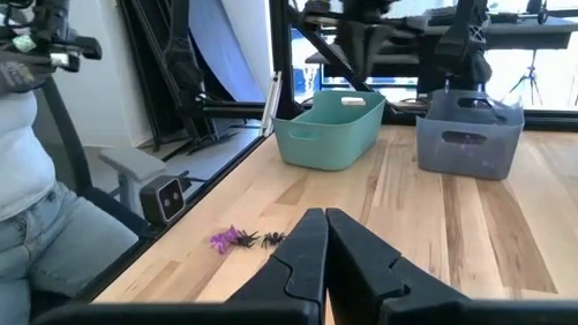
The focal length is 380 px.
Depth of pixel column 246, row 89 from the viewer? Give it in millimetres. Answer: about 3485 mm
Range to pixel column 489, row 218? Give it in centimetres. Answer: about 43.3 cm
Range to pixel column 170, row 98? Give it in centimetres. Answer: about 310.1 cm
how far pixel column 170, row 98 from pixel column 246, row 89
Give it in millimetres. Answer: about 716 mm
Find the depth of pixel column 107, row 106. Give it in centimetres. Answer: about 293.1 cm
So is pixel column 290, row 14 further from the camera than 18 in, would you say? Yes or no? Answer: yes
